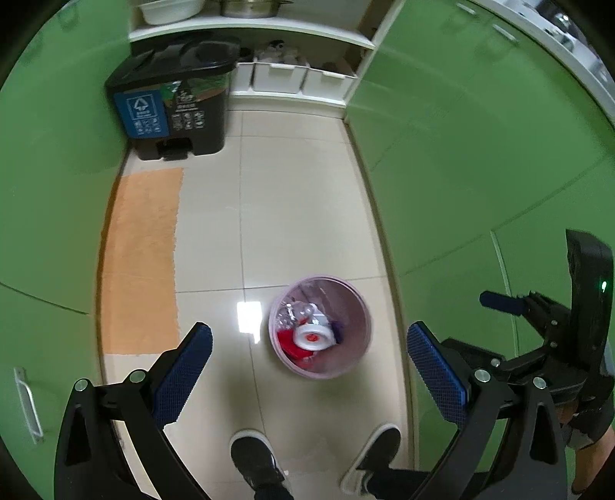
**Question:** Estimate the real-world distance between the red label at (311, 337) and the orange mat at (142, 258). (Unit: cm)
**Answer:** ~54.2 cm

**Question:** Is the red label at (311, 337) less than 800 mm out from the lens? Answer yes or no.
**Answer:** Yes

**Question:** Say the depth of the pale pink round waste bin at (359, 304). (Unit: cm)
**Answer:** ~48.9 cm

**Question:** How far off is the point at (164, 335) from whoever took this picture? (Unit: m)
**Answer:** ~0.534 m

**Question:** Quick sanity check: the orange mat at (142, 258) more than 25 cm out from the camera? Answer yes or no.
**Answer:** Yes

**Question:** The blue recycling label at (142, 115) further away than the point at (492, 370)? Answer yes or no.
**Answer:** Yes

